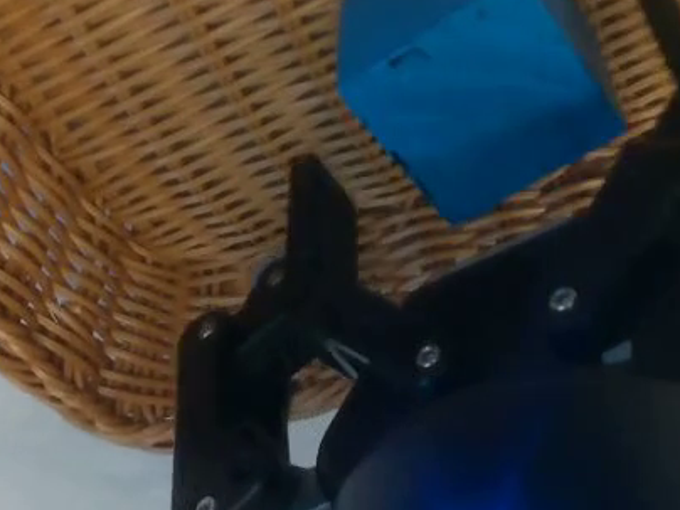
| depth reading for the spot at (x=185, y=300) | 34 cm |
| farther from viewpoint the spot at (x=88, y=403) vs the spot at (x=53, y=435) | the spot at (x=53, y=435) |
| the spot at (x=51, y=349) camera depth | 31 cm |
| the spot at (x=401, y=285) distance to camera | 31 cm |
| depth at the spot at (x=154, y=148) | 31 cm |
